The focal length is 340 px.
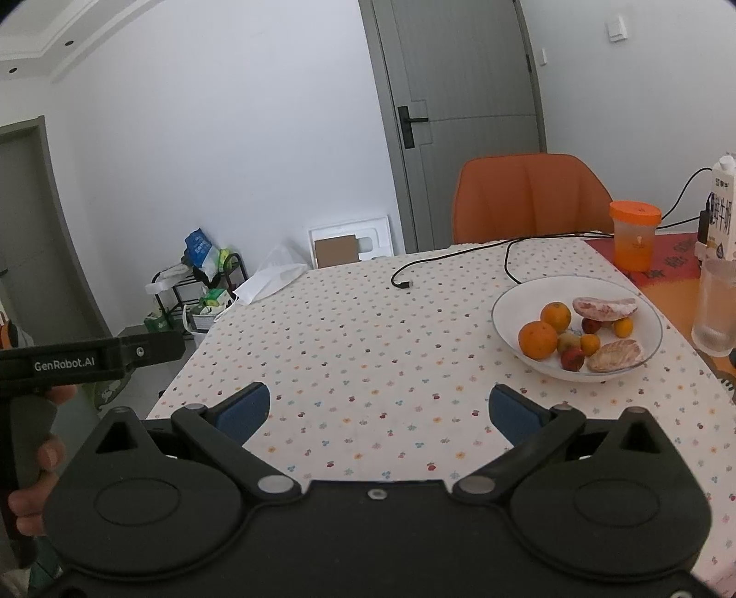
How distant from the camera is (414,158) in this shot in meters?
1.68

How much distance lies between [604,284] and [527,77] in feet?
5.46

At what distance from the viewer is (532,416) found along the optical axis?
0.09m

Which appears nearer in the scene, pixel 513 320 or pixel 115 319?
pixel 513 320

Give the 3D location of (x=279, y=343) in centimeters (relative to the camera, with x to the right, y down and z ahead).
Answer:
(-14.0, 5.8, 47.5)

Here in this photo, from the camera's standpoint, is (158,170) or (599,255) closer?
(599,255)

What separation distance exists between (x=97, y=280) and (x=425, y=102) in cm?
262.1

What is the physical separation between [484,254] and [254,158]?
1.58 meters

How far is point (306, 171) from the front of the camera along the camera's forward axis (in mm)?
1744

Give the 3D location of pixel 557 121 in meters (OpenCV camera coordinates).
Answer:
(0.899, -0.911, 1.368)

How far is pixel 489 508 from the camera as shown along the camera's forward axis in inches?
1.95

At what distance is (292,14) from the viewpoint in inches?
51.69

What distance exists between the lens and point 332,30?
1366 millimetres

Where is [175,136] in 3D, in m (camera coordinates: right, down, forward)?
(-1.221, -1.009, 1.631)

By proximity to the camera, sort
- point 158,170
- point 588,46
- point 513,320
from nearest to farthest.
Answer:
1. point 513,320
2. point 588,46
3. point 158,170

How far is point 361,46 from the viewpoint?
4.633 ft

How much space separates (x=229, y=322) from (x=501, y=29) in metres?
1.91

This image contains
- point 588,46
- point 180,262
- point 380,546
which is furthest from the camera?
point 180,262

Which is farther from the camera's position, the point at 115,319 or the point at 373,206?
the point at 115,319

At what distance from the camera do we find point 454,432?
284mm

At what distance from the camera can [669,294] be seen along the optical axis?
0.39 meters

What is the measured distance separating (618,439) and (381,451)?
0.25 meters

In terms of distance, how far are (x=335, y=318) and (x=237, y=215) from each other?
1.65 meters
